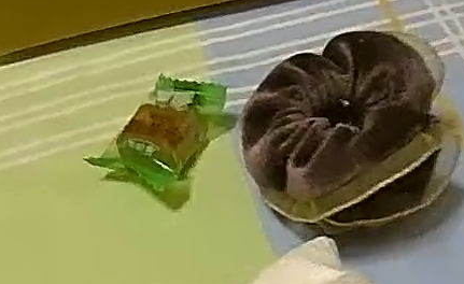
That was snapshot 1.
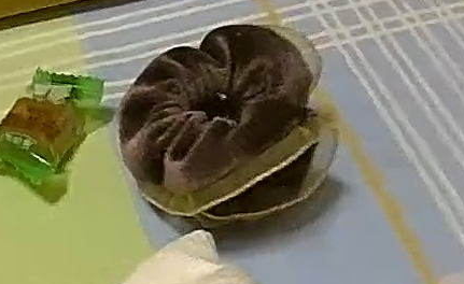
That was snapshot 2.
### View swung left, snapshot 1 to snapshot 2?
no

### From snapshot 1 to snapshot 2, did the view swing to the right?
yes

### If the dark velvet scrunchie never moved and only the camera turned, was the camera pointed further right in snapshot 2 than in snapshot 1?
yes

